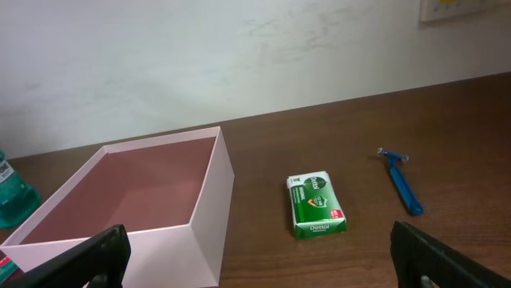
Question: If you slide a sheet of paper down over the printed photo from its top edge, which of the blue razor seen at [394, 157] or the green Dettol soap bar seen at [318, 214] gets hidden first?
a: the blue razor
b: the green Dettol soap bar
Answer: a

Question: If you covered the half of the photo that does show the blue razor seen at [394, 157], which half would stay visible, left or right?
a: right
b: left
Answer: b

